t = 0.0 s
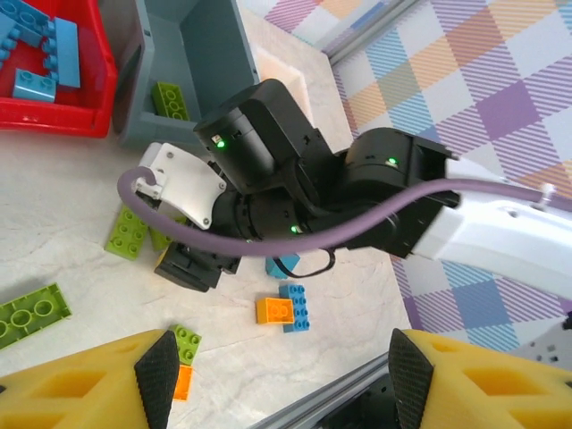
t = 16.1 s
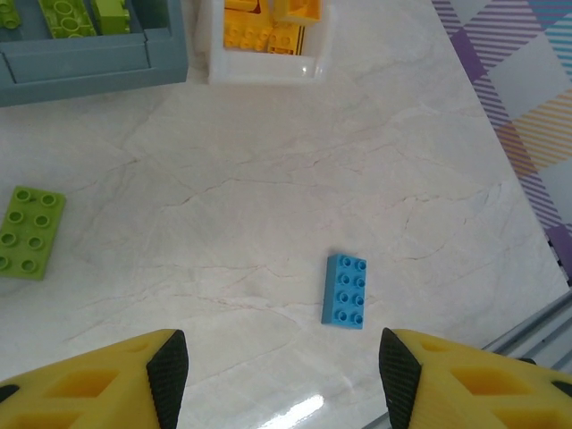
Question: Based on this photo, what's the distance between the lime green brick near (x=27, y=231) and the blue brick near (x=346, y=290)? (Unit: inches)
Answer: 10.0 inches.

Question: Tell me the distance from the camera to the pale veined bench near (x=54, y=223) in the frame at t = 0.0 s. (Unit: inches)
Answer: 12.9 inches.

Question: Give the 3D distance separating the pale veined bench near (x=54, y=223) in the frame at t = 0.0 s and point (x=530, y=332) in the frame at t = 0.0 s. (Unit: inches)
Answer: 31.1 inches.

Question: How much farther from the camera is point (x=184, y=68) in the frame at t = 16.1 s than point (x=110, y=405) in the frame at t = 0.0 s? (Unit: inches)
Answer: 8.9 inches.

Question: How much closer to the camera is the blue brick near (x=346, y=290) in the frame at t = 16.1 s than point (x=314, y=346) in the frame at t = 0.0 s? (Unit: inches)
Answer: 7.9 inches.

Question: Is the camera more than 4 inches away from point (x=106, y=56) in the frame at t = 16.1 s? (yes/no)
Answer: Yes.

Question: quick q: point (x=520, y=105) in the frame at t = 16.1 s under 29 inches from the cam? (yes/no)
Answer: Yes.

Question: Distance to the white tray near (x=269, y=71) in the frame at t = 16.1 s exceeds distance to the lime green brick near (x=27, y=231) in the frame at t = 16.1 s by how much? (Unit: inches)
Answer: 3.4 inches.

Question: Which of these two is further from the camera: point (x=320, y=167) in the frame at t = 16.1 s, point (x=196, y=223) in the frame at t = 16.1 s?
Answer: Point (x=320, y=167) in the frame at t = 16.1 s.

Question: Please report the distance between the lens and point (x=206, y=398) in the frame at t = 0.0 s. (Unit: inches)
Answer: 14.7 inches.

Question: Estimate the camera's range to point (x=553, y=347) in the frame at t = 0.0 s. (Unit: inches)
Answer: 12.2 inches.

